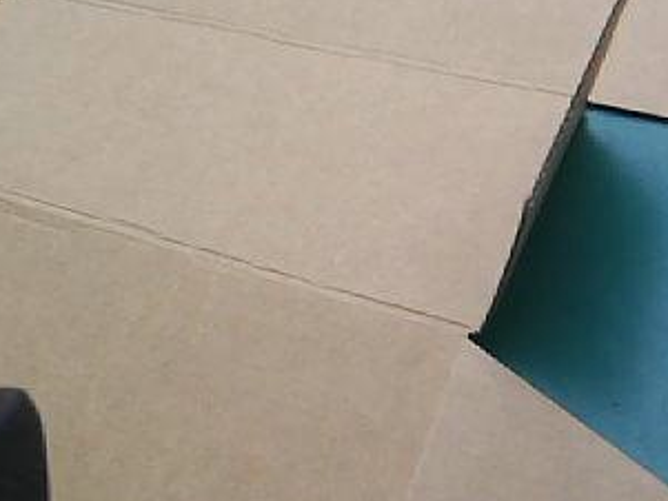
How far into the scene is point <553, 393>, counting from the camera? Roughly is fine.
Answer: 34 cm
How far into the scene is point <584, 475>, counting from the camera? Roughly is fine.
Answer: 33 cm
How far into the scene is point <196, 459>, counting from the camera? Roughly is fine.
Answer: 37 cm
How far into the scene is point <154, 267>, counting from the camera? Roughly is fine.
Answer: 41 cm
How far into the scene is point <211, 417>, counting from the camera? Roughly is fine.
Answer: 38 cm
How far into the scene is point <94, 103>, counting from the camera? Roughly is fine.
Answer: 46 cm
